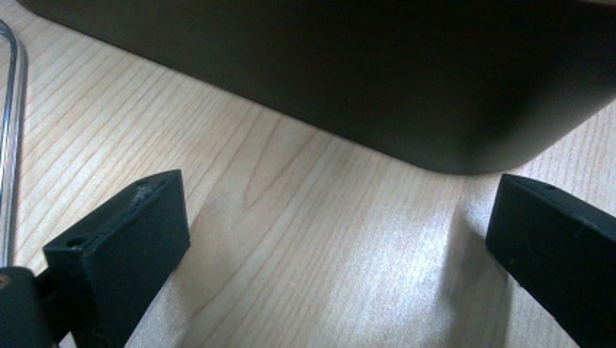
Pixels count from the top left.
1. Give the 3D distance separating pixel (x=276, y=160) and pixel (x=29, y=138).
3.5in.
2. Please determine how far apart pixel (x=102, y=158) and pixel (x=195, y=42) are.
2.0in.
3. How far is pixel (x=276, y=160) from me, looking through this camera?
4.2in.
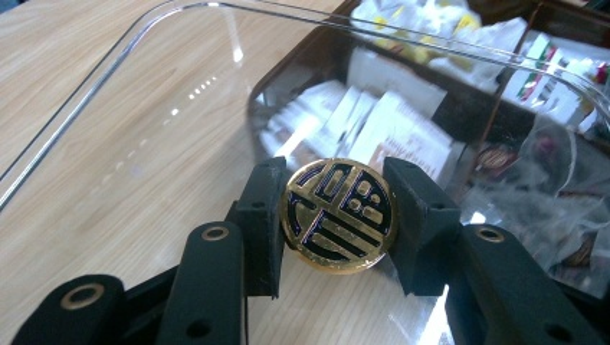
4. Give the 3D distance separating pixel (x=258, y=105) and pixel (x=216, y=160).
2.7in.
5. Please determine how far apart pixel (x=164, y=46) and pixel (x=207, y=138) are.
4.7in.
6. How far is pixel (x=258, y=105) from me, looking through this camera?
7.1in.
